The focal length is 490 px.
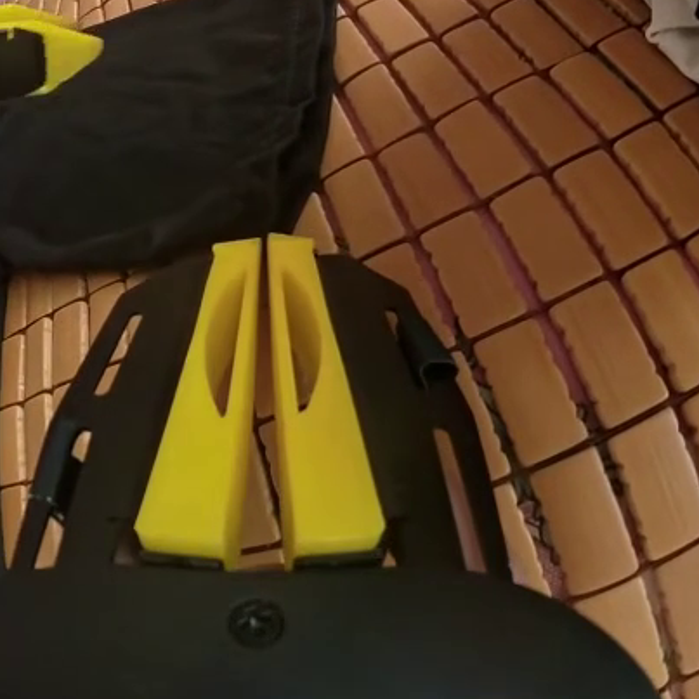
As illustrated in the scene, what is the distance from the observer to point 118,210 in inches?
7.33

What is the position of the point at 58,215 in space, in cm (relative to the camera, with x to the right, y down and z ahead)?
(-13.9, -6.0, 19.9)

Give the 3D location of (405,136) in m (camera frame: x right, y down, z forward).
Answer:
(0.021, -0.070, 0.154)

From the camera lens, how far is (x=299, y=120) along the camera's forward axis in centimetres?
16.4

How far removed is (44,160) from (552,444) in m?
0.263

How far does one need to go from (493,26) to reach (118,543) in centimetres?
19.1

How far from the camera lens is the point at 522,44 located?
0.480ft

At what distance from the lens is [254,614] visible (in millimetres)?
53

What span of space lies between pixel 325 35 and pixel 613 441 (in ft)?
0.579

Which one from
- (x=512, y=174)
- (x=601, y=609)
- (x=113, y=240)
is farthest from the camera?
(x=113, y=240)

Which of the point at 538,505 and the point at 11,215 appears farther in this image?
the point at 11,215

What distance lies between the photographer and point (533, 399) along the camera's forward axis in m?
0.126

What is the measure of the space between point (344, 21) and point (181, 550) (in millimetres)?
198

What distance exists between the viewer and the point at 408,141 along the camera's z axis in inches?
6.02

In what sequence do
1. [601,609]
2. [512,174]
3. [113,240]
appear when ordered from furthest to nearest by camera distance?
[113,240]
[512,174]
[601,609]

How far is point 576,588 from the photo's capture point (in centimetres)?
11.3

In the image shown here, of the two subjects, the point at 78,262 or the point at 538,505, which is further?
the point at 78,262

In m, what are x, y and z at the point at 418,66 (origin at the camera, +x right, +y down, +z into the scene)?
(0.029, -0.100, 0.157)

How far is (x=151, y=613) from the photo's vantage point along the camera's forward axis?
4.9 centimetres

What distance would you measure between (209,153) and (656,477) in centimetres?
18.6

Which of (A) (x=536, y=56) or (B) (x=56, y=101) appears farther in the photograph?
(B) (x=56, y=101)

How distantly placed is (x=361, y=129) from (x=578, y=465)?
4.95 inches

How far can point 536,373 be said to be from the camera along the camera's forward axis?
12.7cm
